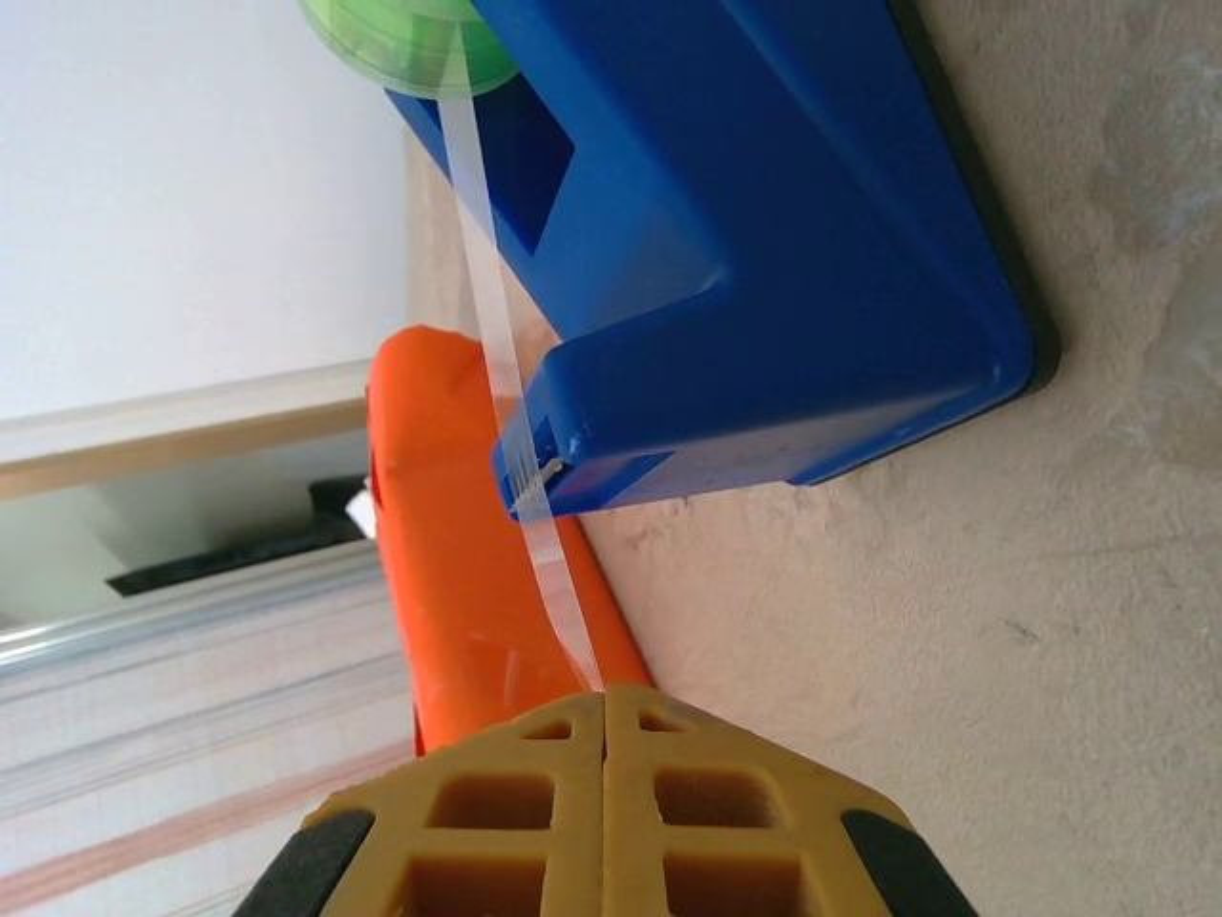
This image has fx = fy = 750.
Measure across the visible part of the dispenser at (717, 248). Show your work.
True size ≈ 7.7 cm
Opposite edges: (506, 261), (994, 233)
Size in pixels = √((994 − 506)² + (261 − 233)²) = 489 px
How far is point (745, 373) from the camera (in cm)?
8.8
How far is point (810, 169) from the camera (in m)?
0.10
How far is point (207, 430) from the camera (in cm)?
74.8
